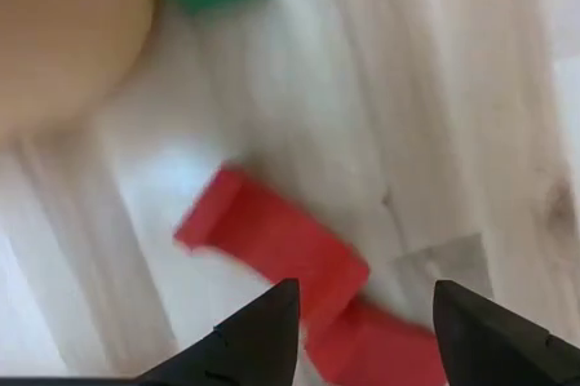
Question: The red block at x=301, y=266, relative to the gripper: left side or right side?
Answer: Left

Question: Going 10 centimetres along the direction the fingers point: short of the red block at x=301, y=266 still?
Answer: No

